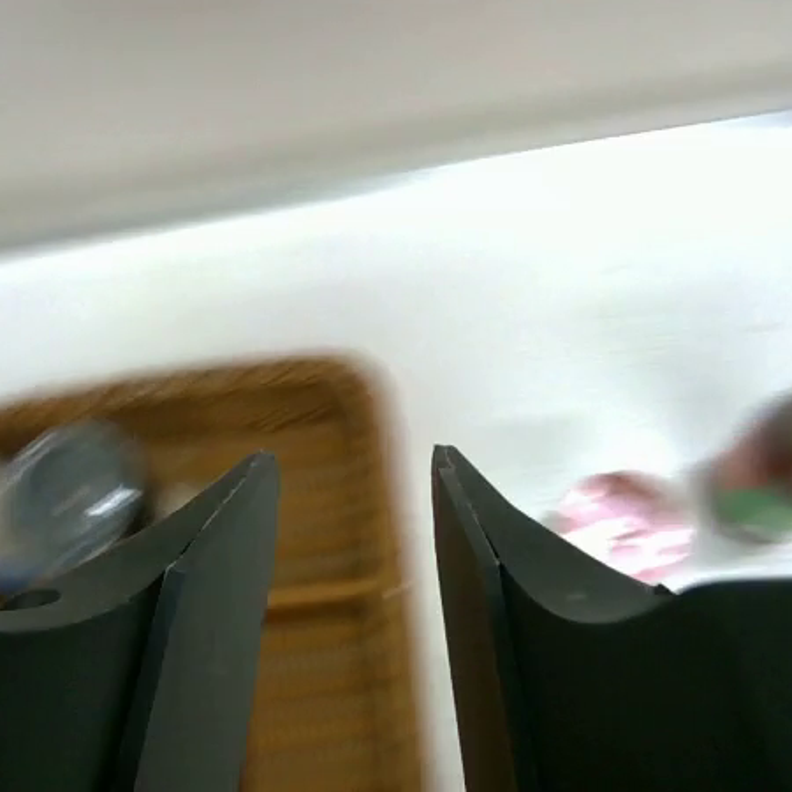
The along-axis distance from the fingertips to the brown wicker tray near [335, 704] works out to 0.8 inches.
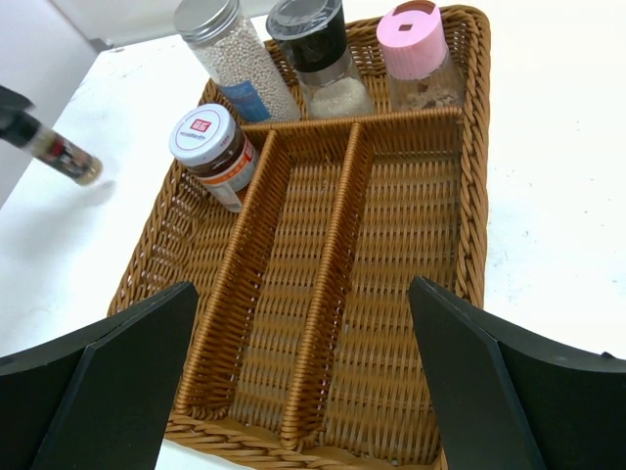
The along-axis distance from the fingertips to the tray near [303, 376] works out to 0.3 inches.
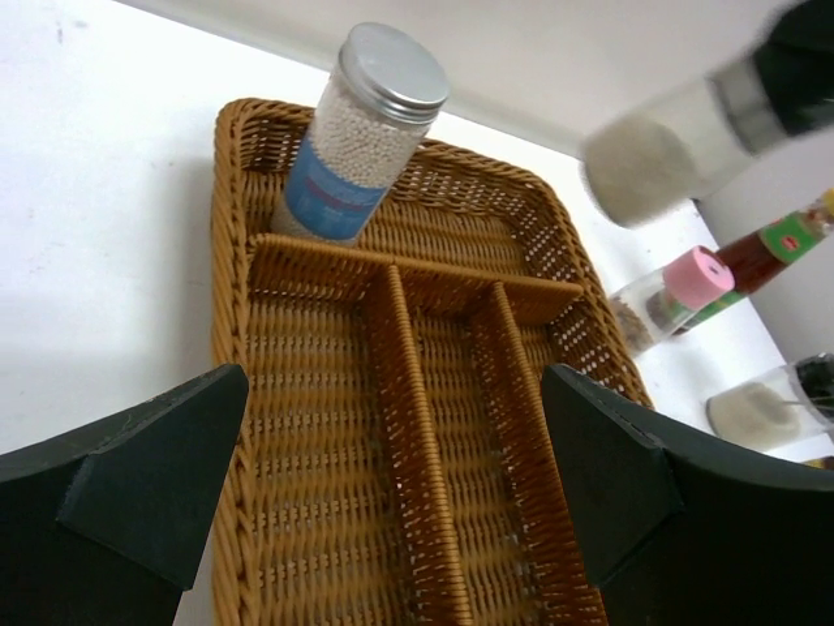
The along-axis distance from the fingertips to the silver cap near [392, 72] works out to 6.6 inches.
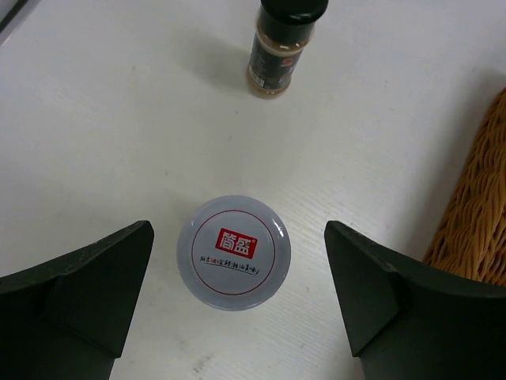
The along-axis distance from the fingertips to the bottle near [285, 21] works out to 4.3 inches.
